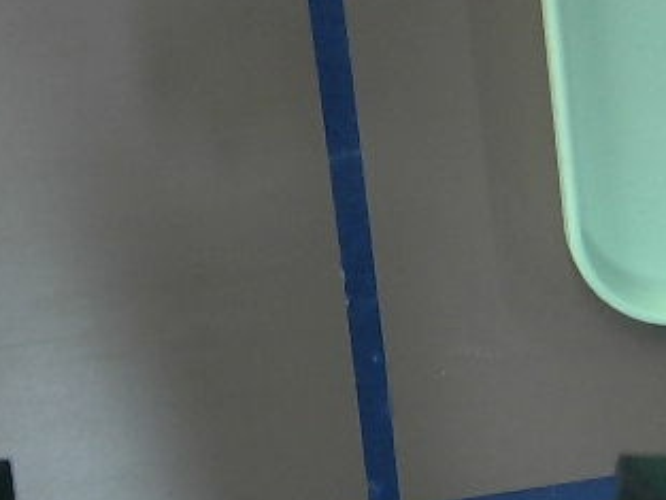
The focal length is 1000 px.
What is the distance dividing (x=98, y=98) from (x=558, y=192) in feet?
0.449

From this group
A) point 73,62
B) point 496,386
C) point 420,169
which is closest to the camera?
point 73,62

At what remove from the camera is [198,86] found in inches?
10.99

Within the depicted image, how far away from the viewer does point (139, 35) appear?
273 millimetres

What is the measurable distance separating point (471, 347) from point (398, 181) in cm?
5.8

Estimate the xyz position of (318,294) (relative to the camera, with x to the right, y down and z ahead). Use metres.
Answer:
(-0.005, 0.013, 0.300)

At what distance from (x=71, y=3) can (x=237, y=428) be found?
13.7 cm

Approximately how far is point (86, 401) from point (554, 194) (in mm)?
154

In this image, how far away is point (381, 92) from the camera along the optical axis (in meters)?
0.286

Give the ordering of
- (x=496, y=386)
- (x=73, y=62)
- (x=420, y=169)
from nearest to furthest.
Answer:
(x=73, y=62) < (x=420, y=169) < (x=496, y=386)

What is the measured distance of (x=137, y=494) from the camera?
0.310m

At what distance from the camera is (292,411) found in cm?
31.0

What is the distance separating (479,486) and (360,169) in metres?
0.111

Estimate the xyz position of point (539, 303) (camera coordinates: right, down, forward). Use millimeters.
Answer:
(62, 16, 310)

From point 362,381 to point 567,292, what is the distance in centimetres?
6.8

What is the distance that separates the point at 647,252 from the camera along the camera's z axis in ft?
1.011

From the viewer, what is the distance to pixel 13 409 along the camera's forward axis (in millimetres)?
298

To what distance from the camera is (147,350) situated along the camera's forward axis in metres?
0.298

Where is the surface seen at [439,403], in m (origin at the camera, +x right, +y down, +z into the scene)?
(0.033, 0.048, 0.315)

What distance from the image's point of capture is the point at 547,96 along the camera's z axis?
0.293m

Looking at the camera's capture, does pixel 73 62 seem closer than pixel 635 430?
Yes

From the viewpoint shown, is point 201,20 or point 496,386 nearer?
point 201,20

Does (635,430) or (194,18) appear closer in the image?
(194,18)
